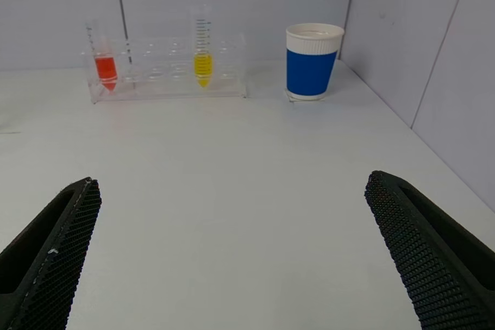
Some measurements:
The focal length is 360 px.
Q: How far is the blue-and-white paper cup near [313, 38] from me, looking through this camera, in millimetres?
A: 454 mm.
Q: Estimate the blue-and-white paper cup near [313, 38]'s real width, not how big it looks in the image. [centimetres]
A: 6.3 cm.
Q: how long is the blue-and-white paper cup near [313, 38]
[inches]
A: 4.2 in.
